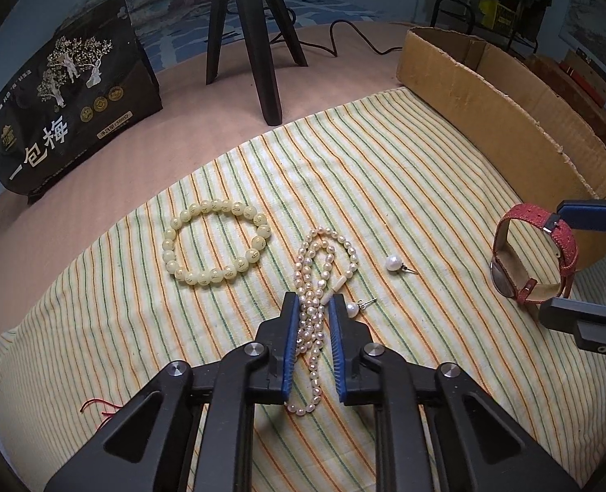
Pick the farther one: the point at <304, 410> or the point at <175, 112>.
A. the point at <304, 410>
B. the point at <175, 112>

B. the point at <175, 112>

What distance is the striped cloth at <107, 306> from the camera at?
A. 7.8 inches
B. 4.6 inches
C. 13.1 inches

B. 4.6 inches

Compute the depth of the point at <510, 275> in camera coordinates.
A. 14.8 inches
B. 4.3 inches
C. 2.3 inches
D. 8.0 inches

B. 4.3 inches

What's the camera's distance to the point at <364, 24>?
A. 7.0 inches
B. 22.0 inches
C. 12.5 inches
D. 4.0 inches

C. 12.5 inches

